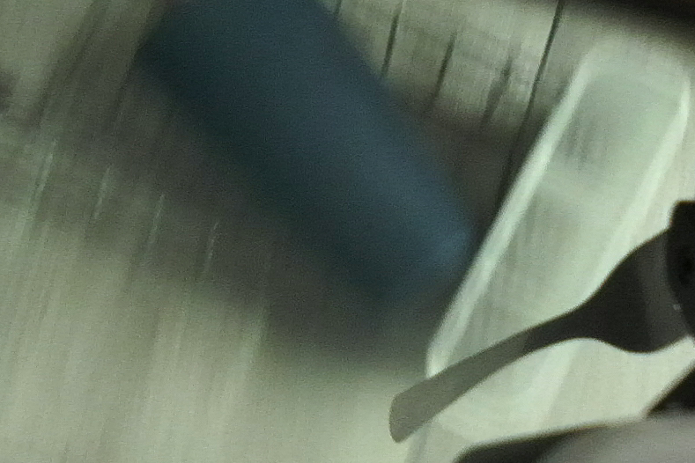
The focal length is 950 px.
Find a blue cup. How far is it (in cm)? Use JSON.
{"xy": [319, 144], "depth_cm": 35.1}
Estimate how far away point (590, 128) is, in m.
0.462
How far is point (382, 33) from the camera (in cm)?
46.7
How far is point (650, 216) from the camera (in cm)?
45.7
